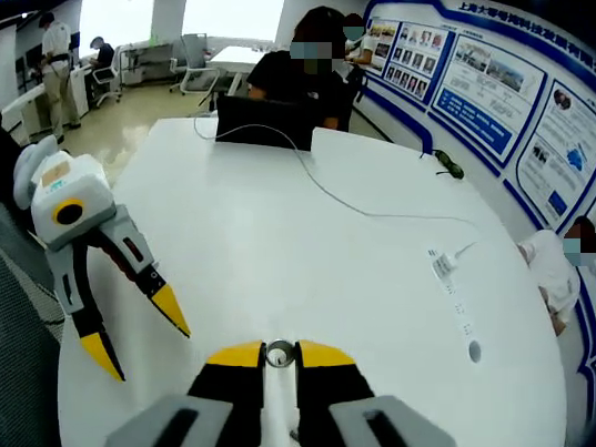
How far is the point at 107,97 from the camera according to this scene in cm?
254.8

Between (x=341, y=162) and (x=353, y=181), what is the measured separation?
7.5cm

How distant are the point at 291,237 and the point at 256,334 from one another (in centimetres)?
15.4

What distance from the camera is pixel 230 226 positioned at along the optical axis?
33.1cm

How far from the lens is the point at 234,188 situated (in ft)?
1.29

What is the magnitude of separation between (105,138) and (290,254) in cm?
257.3

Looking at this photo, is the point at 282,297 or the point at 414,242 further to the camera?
the point at 414,242

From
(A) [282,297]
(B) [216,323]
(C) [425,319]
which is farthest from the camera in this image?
(C) [425,319]

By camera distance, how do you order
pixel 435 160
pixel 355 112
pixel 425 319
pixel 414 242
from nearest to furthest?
pixel 425 319
pixel 414 242
pixel 435 160
pixel 355 112

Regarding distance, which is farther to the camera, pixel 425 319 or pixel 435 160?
pixel 435 160

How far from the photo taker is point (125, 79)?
2795mm

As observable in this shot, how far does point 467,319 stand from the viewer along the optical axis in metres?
0.31

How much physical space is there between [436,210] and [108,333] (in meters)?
0.69

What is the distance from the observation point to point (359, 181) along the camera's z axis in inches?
20.01

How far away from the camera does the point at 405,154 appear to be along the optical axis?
2.417ft

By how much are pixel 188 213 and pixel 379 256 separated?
308 mm

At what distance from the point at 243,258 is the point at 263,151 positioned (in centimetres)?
29.3

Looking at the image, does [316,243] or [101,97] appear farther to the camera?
[101,97]

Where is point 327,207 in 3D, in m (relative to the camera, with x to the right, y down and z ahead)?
(0.053, -0.028, 0.414)

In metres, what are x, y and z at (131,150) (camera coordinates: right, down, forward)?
(-1.454, -0.670, 1.613)

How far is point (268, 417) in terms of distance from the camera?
171 mm

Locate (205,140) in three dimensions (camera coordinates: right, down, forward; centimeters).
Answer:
(-21.2, -19.7, 49.3)

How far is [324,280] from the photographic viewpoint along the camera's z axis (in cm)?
30.7
